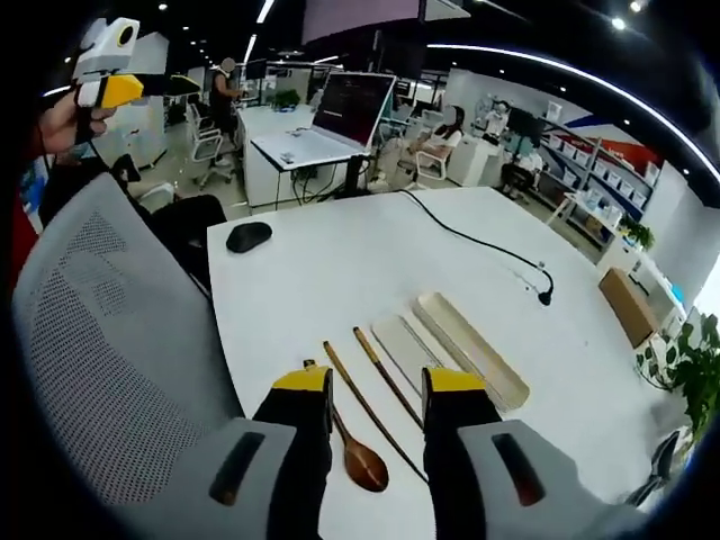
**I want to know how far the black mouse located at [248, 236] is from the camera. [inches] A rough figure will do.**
16 in.

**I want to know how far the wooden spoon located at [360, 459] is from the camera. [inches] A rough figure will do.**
7 in.

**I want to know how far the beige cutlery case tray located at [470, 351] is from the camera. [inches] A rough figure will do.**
12 in.

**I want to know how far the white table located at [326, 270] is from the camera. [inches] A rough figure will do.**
16 in.

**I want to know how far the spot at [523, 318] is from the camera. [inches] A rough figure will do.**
16 in.

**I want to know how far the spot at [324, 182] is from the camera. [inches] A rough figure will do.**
86 in.

